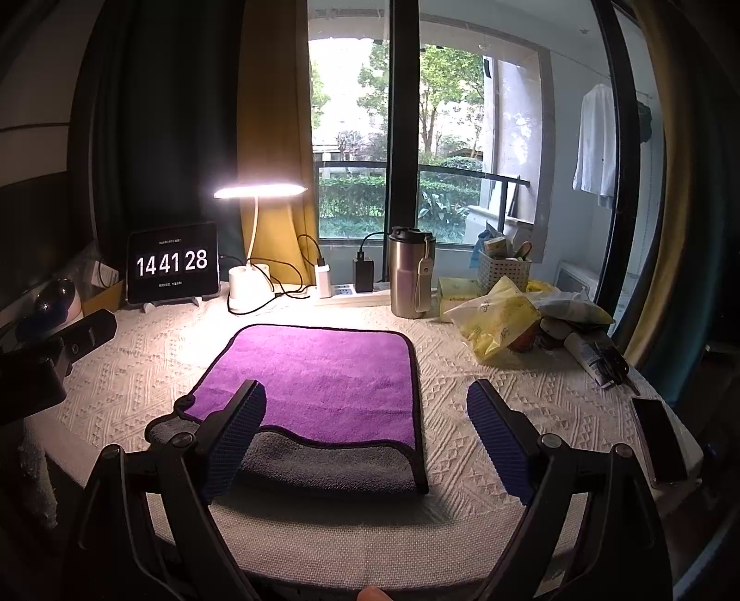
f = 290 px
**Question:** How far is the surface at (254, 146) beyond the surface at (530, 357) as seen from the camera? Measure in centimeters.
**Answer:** 8.6

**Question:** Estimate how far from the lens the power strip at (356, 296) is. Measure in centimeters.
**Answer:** 58.0

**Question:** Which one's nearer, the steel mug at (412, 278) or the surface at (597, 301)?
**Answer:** steel mug at (412, 278)

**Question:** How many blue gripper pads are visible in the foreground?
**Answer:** There are two blue gripper pads.

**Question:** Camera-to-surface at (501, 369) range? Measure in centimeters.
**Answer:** 38.4

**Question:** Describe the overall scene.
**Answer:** A table with a pale textured cloth stands in front of a window that looks out on greenery. A purple and grey cloth lies partly folded on it, with a glowing lamp, a digital clock display, a metal tumbler and assorted bags and small items around the back and sides. Two dark gripper jaws reach in from the bottom of the view.

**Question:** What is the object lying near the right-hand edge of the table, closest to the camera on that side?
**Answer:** It is a dark smartphone lying flat on the table.

